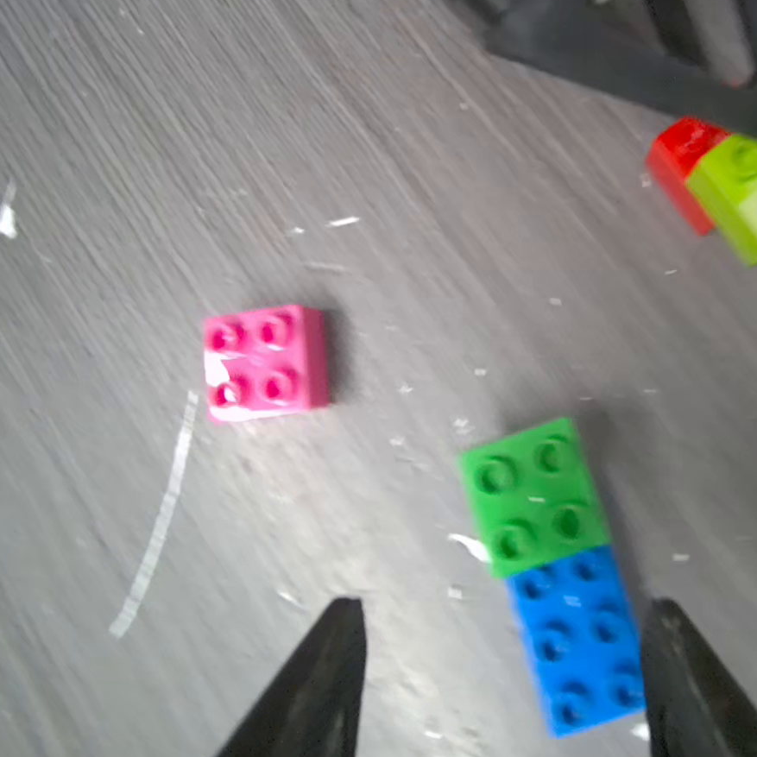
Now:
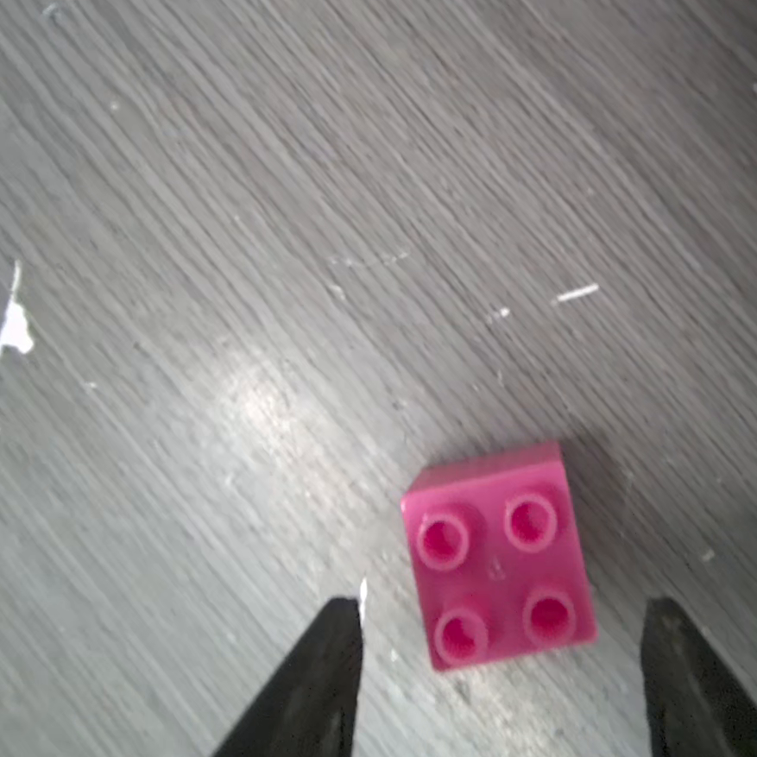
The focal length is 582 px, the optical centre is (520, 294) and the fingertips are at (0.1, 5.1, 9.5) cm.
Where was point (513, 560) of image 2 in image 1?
[258, 353]
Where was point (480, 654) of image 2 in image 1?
[232, 404]
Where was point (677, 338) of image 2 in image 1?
[401, 253]
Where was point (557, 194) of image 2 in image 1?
[338, 162]
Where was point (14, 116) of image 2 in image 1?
[24, 95]
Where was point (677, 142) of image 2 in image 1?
[412, 136]
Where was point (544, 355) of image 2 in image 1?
[319, 258]
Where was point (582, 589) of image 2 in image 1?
[299, 376]
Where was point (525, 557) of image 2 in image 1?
[265, 352]
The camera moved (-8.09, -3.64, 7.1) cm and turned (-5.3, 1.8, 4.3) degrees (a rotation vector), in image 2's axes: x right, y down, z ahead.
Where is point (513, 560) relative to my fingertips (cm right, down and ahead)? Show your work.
Same point in image 1: (258, 353)
Lens distortion: small
Without the rotation = (258, 353) rotated by (5.3, -1.8, -4.3) degrees = (241, 320)
Parallax in x = 241 - 513 = -272 px
Pixels from centre = 241 - 520 = -279 px
Depth = (focal length × move right - pixels from centre × move ahead) / parallax = (582 × (-8.09) - (-279) × 7.1) / (-272) = (-4708.38 - (-1980.9)) / (-272) = -2727.48 / (-272) = 10.0 cm
Right of the camera ≈ -0.1 cm
Down from the camera ≈ 4.3 cm
From the fingertips = (right, down, depth) - fingertips = (-0.1, 4.3, 10.0) - (0.1, 5.1, 9.5) = (-0.2, -0.8, 0.5) cm
Is that point where the fingertips would close? maybe
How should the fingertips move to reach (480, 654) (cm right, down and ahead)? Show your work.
Same point in image 1: (232, 404)
Lens distortion: small
Without the rotation = (232, 404) rotated by (5.3, -1.8, -4.3) degrees = (221, 372)
Parallax in y = 372 - 654 = -282 px
Pixels from centre = 372 - 294 = 78 px
Depth = (focal length × move down - pixels from centre × move ahead) / parallax = (582 × (-3.64) - 78 × 7.1) / (-282) = (-2118.48 - 553.8) / (-282) = -2672.28 / (-282) = 9.5 cm
Right of the camera ≈ -0.7 cm
Down from the camera ≈ 5.5 cm
From the fingertips = (right, down, depth) - fingertips = (-0.7, 5.5, 9.5) - (0.1, 5.1, 9.5) = (-0.8, 0.4, 0.0) cm
Is that point where the fingertips would close? yes
